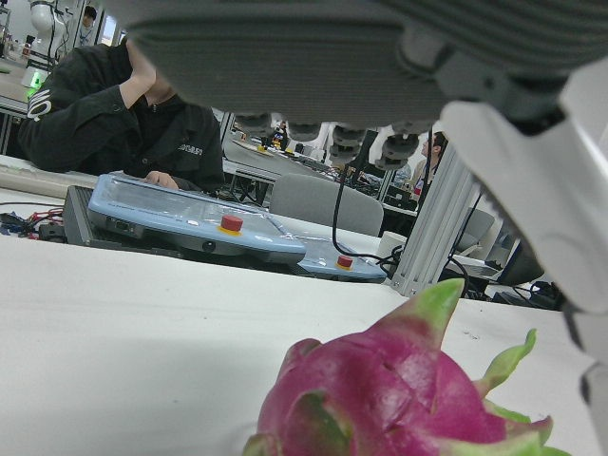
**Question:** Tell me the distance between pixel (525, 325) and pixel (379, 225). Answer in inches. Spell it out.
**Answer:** thirty-two inches

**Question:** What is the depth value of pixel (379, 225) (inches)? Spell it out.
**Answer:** fifty-nine inches

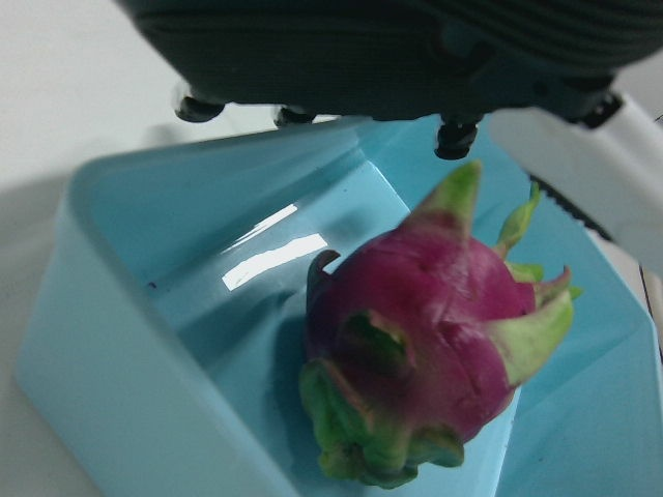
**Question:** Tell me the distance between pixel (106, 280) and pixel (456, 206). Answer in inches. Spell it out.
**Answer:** five inches

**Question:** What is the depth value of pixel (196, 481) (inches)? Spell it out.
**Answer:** four inches

